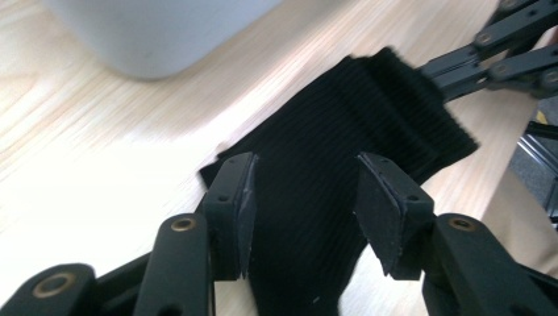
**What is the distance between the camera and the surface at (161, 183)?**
0.140 m

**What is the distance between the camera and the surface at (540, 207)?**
0.304 m

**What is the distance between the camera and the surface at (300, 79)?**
0.174 m

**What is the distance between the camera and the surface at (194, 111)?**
0.152 m

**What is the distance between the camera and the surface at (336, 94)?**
0.160 m

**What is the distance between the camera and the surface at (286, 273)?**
0.119 m

